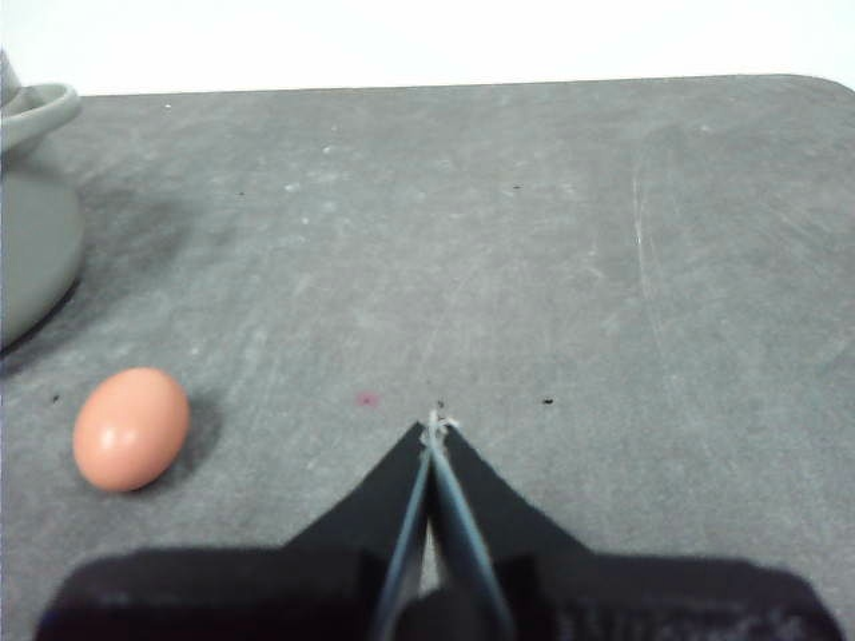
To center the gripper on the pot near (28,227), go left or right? left
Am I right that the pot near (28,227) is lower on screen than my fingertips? No
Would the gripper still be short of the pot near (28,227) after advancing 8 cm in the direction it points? Yes
